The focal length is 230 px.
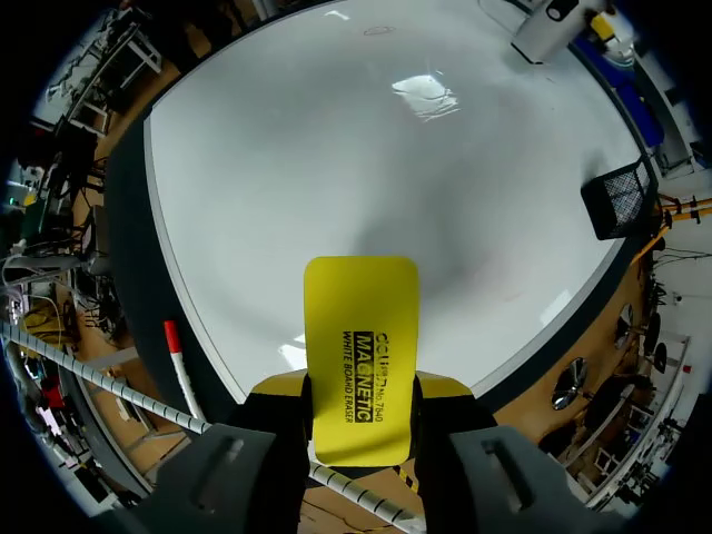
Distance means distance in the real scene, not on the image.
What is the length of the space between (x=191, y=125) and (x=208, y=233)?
0.162 meters

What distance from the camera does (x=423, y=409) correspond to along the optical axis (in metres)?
0.069

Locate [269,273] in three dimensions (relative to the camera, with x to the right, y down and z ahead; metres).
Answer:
(-0.079, 0.001, 0.191)

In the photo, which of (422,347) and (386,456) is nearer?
(386,456)

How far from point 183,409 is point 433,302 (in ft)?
1.106

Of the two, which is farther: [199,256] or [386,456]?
[199,256]

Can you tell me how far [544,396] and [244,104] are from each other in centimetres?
50.5

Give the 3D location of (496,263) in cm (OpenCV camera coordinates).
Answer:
(12.1, -0.8, 18.6)

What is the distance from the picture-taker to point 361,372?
0.288 feet

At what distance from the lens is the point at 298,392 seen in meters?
0.077

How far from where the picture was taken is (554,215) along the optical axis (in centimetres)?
18.2

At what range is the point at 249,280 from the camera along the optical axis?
19.2 centimetres

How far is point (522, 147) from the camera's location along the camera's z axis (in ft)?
0.599

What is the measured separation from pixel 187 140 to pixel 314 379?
0.302m

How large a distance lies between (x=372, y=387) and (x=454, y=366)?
133 millimetres

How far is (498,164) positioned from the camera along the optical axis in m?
0.184

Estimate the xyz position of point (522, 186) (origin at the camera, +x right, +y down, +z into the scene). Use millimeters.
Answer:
(161, -86, 184)

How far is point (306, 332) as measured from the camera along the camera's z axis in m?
0.089

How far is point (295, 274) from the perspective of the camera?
0.190 metres

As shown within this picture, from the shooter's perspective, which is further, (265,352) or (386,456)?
(265,352)

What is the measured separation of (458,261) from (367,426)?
5.86 inches
